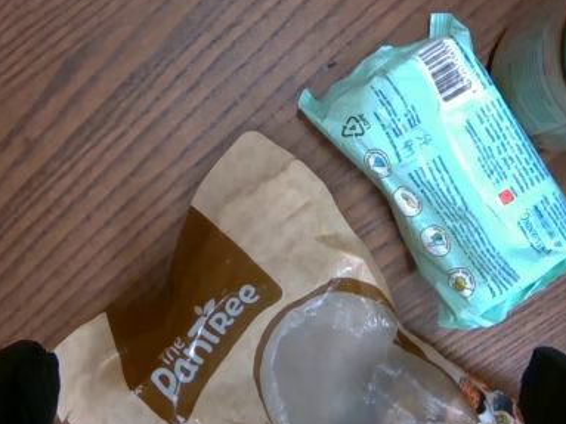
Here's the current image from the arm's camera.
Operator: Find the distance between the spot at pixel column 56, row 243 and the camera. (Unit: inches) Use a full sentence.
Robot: In camera coordinates, the spot at pixel column 56, row 243 has a depth of 8.9 inches.
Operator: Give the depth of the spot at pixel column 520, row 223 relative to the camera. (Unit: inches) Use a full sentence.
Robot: The spot at pixel column 520, row 223 has a depth from the camera of 7.9 inches.
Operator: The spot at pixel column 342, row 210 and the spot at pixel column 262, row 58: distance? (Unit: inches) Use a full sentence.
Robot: Between the spot at pixel column 342, row 210 and the spot at pixel column 262, row 58, the distance is 3.1 inches.
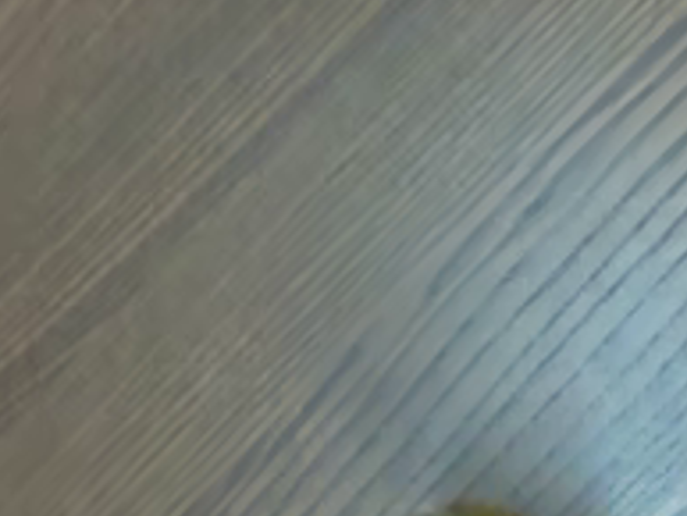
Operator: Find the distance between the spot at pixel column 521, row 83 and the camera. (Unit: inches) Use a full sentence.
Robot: In camera coordinates, the spot at pixel column 521, row 83 has a depth of 16.4 inches.
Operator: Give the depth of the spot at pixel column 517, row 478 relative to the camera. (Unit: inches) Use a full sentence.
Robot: The spot at pixel column 517, row 478 has a depth from the camera of 15.7 inches.
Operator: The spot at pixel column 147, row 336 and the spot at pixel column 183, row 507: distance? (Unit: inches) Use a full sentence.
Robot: Between the spot at pixel column 147, row 336 and the spot at pixel column 183, row 507, the distance is 2.7 inches.
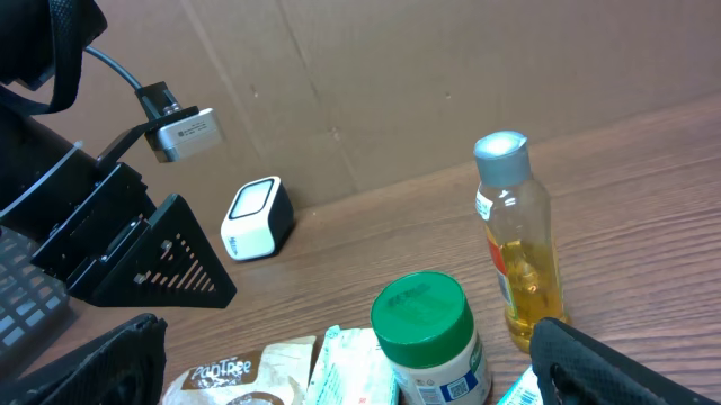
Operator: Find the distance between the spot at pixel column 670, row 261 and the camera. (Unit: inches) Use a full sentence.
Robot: In camera coordinates, the spot at pixel column 670, row 261 has a depth of 11.7 inches.
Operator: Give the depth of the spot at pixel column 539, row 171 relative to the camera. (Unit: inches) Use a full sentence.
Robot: The spot at pixel column 539, row 171 has a depth from the camera of 19.4 inches.
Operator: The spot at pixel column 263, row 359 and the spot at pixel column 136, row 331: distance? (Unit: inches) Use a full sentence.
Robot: Between the spot at pixel column 263, row 359 and the spot at pixel column 136, row 331, the distance is 10.6 inches.
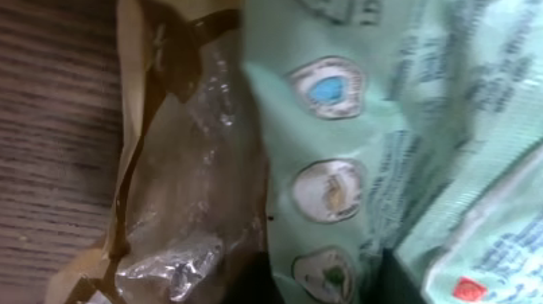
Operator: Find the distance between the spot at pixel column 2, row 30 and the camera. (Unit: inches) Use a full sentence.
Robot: In camera coordinates, the spot at pixel column 2, row 30 has a depth of 4.0 inches.
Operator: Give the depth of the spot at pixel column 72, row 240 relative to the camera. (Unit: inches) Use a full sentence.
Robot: The spot at pixel column 72, row 240 has a depth from the camera of 5.1 inches.
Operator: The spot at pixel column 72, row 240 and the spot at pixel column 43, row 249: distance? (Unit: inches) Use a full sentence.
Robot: Between the spot at pixel column 72, row 240 and the spot at pixel column 43, row 249, the distance is 0.3 inches.
